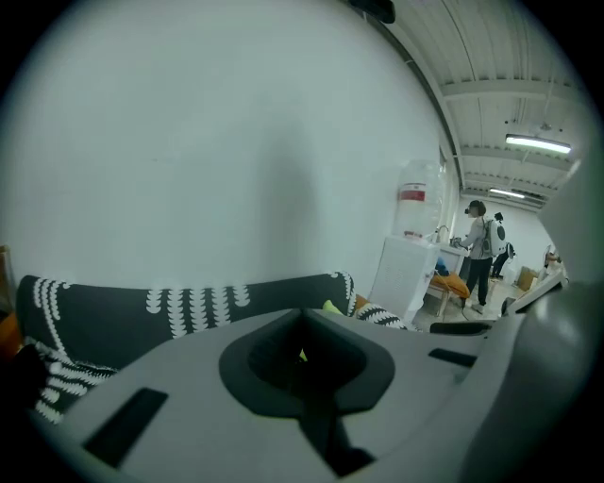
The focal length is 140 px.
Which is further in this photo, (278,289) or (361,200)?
(361,200)

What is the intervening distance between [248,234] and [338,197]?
0.390 metres

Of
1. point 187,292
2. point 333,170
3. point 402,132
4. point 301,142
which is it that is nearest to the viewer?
point 187,292

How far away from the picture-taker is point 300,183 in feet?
1.588

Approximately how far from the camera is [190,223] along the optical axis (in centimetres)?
34.2

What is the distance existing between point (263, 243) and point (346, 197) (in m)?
0.410

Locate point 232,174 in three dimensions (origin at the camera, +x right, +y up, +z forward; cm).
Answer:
(-19.7, 18.9, 37.1)

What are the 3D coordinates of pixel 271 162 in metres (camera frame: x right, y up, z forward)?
(-0.093, 0.243, 0.418)

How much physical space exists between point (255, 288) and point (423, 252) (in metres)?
0.853

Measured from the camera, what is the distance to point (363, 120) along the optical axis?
56.2 cm

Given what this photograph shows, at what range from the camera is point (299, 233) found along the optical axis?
529 mm

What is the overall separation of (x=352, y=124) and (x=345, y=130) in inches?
2.66

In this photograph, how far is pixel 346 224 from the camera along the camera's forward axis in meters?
0.644

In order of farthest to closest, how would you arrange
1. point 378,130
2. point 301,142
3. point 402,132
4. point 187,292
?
point 402,132, point 378,130, point 301,142, point 187,292

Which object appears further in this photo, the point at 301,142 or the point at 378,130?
the point at 378,130

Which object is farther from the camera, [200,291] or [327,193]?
[327,193]

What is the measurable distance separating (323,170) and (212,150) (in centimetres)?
38.4

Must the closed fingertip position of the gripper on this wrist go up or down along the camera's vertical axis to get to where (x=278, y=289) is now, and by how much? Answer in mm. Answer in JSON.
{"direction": "down", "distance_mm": 124}

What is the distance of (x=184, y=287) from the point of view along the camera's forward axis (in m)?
0.359

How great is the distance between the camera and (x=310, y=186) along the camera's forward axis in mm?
505

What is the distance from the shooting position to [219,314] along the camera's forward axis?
0.362 meters

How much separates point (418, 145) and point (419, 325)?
1.795 metres

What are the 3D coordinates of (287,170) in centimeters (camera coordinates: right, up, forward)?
(-4.5, 23.0, 44.9)

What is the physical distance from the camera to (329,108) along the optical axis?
46.2 cm

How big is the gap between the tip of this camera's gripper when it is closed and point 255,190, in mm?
396

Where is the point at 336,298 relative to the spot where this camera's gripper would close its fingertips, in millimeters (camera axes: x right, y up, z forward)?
(151, -212, 491)

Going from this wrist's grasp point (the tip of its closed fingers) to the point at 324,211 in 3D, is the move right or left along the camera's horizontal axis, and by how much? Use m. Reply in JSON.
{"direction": "right", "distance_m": 0.086}
